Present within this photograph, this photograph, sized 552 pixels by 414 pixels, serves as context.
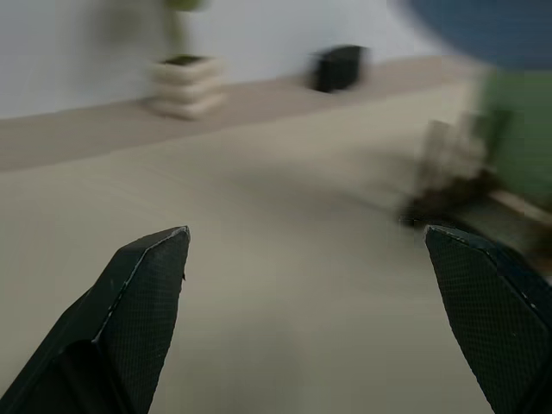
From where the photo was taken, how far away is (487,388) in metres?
0.074

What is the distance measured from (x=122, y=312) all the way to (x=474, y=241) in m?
0.080

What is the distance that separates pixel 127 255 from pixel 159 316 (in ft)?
0.053

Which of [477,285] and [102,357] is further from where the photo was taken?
[477,285]

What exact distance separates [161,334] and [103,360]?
0.023m

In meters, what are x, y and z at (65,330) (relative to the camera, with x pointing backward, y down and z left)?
(-0.059, 0.021, 0.036)

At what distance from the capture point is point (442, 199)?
310 mm

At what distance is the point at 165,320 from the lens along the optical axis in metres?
0.082

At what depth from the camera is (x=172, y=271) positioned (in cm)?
8.9

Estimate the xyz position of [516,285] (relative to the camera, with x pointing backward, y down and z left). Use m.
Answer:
(-0.066, 0.015, -0.047)

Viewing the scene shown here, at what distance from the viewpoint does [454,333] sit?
0.089m

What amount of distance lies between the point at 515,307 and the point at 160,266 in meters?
0.075

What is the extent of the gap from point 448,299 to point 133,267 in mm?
79

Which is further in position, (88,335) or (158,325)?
(158,325)

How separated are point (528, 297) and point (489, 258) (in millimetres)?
13

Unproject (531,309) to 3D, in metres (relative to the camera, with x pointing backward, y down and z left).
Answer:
(-0.061, 0.018, -0.046)

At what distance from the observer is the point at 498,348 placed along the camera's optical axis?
0.071 metres

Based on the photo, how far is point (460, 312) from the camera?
0.085 metres

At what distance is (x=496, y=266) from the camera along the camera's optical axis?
2.84 inches

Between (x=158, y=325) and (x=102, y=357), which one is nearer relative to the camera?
(x=102, y=357)

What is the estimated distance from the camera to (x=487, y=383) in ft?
0.242
